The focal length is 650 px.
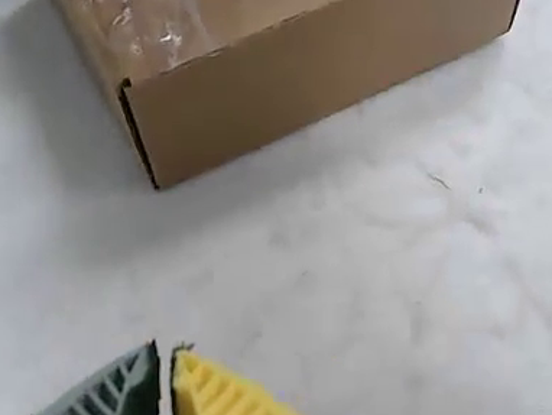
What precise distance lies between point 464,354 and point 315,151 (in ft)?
0.300

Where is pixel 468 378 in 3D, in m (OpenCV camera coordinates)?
(0.055, 0.049, 0.192)

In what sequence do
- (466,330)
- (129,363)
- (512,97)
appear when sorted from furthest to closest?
(512,97)
(466,330)
(129,363)

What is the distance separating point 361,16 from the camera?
22.6 cm

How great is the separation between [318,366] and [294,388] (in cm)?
1.0

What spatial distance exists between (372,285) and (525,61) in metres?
0.118

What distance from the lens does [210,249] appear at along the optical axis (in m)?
0.223

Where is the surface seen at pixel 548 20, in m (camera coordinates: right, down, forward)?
(0.108, -0.074, 0.281)

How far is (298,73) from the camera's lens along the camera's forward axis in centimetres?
23.0

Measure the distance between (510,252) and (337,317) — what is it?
59 mm

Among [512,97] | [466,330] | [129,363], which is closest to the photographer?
[129,363]

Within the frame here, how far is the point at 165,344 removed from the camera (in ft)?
0.663

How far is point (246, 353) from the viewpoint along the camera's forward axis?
19.9cm

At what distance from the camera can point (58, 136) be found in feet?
0.858

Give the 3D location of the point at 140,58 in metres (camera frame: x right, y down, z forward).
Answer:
(-0.057, -0.063, 0.275)

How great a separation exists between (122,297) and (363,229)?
3.34 inches

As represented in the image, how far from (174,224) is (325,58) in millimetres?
78

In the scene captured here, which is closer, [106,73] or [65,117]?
[106,73]

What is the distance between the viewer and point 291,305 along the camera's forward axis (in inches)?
8.21

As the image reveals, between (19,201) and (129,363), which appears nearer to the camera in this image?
(129,363)

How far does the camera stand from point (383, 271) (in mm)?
215

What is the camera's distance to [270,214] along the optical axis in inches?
9.08

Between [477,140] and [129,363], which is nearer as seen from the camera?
[129,363]
